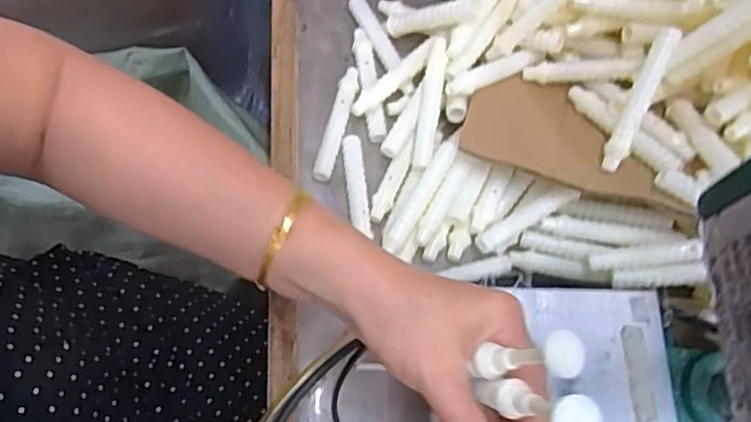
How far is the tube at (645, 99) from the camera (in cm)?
40.4
